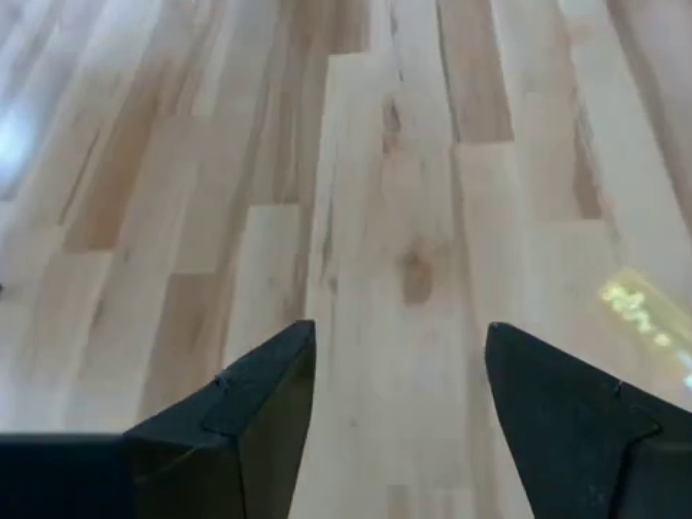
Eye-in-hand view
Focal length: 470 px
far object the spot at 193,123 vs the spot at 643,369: The spot at 193,123.
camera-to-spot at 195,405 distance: 6.6 centimetres.
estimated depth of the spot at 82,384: 26.7 centimetres.
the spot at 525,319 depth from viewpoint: 24.7 centimetres.
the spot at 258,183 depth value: 32.0 centimetres.
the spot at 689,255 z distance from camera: 24.9 centimetres.
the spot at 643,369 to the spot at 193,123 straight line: 33.4 centimetres.
